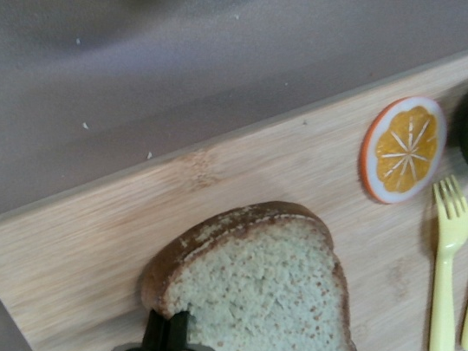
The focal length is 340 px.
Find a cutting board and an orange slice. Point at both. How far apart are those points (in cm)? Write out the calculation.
Cutting board: at (62, 259), depth ≈ 14.4 cm
Orange slice: at (405, 139), depth ≈ 17.8 cm
Offset across the image ≈ 18.0 cm
Depth offset = 17.8 - 14.4 = 3.4 cm
Straight-line distance = sqrt(offset across the image^2 + depth offset^2) = sqrt(18.0^2 + 3.4^2) = 18.3 cm
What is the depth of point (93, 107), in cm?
14.2
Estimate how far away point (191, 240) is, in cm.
15.0
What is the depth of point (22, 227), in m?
0.135
